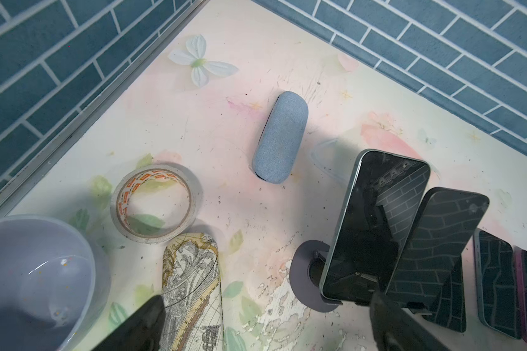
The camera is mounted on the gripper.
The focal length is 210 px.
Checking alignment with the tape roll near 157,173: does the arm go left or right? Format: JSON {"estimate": "left"}
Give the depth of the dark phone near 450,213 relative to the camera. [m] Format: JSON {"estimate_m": 0.213}
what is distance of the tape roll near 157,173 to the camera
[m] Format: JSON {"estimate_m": 0.272}
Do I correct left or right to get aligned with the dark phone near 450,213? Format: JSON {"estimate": "right"}
